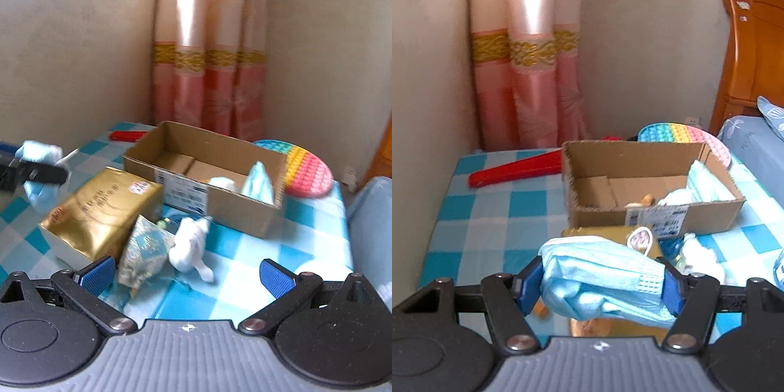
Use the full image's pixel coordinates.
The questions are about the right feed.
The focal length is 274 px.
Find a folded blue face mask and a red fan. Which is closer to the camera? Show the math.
Folded blue face mask: pixel (604, 281), depth ≈ 12.4 cm
Red fan: pixel (516, 173), depth ≈ 42.6 cm
Compare the depths: 12.4 < 42.6
Closer to the camera: folded blue face mask
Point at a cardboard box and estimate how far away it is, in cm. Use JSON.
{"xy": [652, 185], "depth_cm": 43.2}
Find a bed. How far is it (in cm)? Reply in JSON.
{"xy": [778, 149], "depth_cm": 86.4}
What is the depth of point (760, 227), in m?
0.379
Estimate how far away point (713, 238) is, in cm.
35.8
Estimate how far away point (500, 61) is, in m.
0.503
